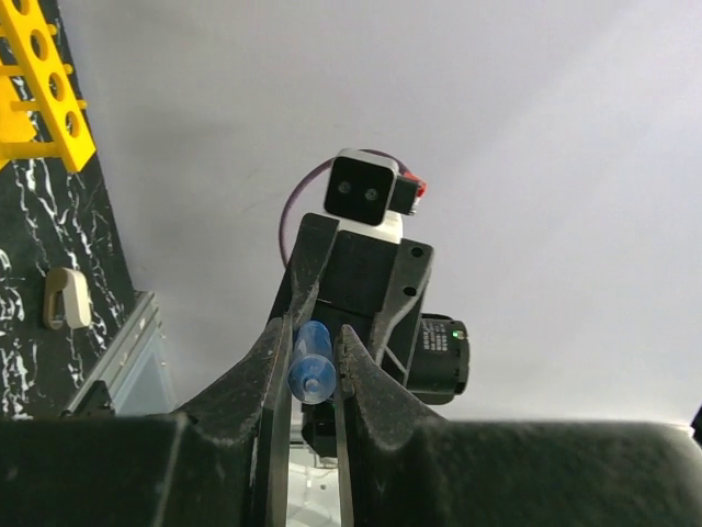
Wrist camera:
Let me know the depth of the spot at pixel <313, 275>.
The estimated depth of the spot at pixel <313, 275> from the camera is 25.2 centimetres.
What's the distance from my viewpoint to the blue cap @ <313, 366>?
The distance from the camera to the blue cap @ <313, 366> is 11.5 centimetres.
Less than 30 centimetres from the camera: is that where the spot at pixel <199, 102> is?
no
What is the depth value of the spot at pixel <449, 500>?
The spot at pixel <449, 500> sits 3.1 centimetres from the camera.
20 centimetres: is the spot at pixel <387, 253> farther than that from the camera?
yes
